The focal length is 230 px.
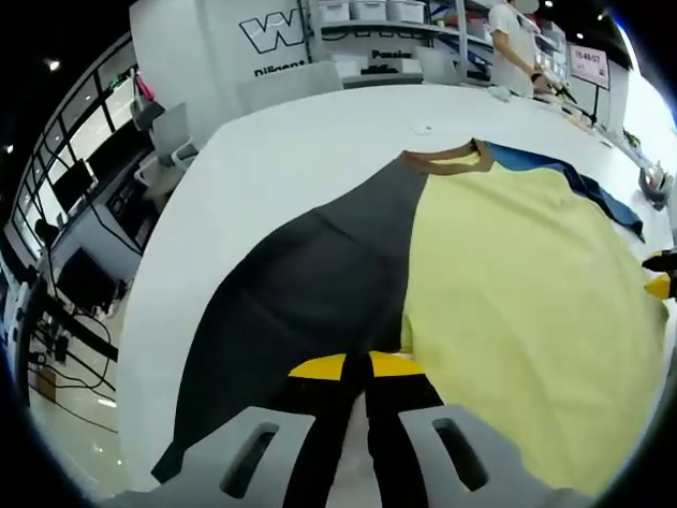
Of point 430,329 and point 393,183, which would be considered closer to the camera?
point 430,329

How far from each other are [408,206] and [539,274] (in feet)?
0.439

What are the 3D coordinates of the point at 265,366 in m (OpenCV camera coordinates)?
(-0.045, 0.068, 0.122)

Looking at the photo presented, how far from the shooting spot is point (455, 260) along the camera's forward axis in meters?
0.154

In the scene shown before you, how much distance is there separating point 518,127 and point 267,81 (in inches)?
35.51

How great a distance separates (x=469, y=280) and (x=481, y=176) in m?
0.154

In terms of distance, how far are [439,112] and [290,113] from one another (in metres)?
0.405

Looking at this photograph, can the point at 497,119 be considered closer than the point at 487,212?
No

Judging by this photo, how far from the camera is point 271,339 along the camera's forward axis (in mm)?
131

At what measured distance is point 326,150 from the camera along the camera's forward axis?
31.7 cm

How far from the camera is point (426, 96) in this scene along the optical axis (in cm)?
57.0

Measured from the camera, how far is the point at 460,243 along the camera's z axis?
163mm

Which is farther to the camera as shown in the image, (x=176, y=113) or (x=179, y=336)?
(x=176, y=113)

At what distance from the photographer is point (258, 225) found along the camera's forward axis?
22.3 cm

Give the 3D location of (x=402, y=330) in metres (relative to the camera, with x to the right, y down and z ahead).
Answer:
(0.038, 0.046, 0.127)

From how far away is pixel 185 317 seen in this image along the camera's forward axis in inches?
6.32

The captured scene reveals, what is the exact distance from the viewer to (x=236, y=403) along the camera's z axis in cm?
10.6
